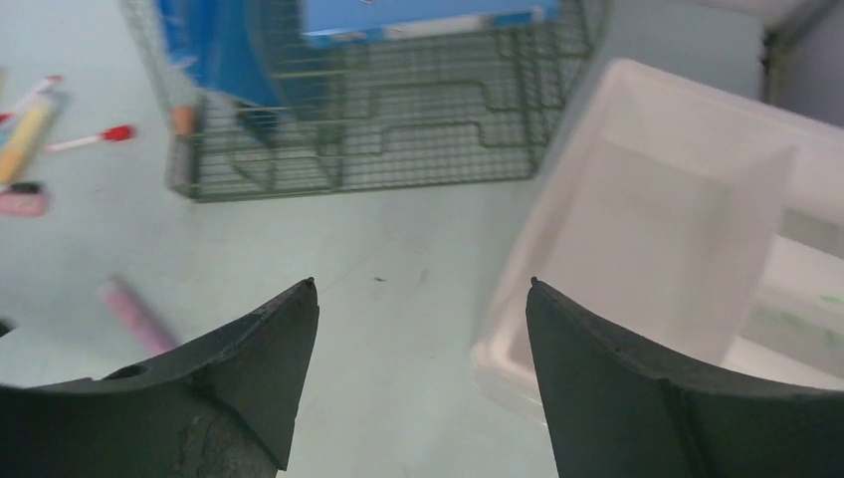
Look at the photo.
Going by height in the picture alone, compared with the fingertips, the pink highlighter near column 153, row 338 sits lower.
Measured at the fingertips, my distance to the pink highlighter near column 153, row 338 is 41.6 centimetres.
